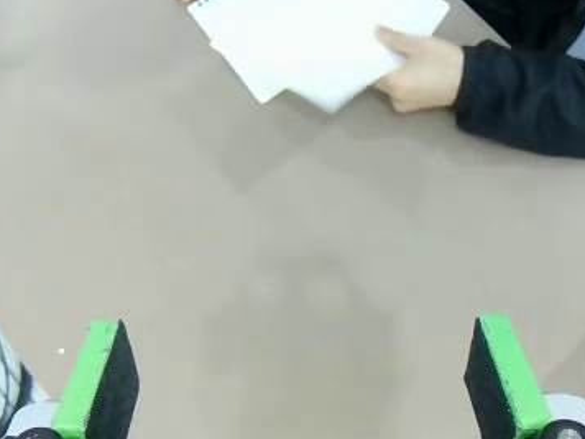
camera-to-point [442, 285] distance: 550 mm
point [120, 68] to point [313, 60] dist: 203 mm
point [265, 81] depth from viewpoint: 590 mm
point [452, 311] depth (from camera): 546 mm
